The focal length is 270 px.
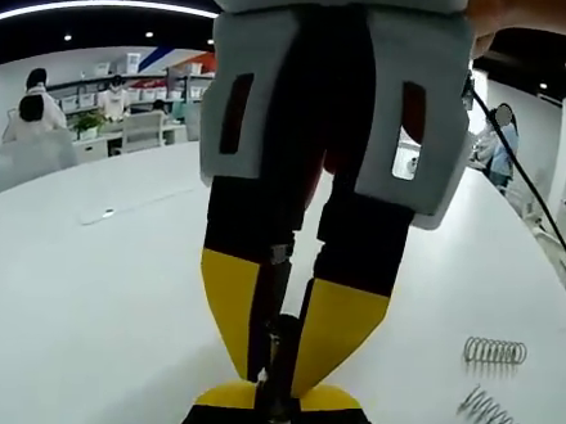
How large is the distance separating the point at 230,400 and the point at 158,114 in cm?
309.5

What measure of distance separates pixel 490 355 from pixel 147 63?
618.7 centimetres

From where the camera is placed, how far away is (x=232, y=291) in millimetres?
76

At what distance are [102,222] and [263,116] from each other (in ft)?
1.008

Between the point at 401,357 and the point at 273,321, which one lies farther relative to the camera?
the point at 401,357

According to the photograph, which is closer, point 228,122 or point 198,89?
point 228,122

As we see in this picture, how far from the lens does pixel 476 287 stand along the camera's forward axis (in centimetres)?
20.5

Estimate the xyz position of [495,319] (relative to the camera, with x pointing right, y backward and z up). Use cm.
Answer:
(17.7, -16.0, -7.9)

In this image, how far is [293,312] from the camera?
166mm

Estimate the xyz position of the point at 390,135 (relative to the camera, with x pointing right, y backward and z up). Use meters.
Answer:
(0.026, -0.062, 0.020)

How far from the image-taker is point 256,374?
0.281ft

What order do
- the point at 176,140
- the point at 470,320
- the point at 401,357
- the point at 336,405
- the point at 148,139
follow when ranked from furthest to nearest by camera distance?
the point at 176,140 > the point at 148,139 > the point at 470,320 > the point at 401,357 > the point at 336,405

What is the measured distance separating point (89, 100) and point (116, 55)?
40.89 inches

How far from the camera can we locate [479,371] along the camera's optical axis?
11.4 centimetres

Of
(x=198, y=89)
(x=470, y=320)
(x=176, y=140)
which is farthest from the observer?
(x=198, y=89)

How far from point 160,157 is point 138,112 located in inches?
188.54

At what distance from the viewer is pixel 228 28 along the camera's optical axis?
7.5 cm

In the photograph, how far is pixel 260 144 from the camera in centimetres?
7.4

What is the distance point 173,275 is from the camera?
197mm

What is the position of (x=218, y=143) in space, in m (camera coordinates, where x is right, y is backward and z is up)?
(-0.019, -0.078, 0.021)

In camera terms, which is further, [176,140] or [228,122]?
[176,140]

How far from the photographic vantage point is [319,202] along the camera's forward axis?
38.9 centimetres

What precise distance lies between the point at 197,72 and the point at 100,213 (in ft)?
19.371
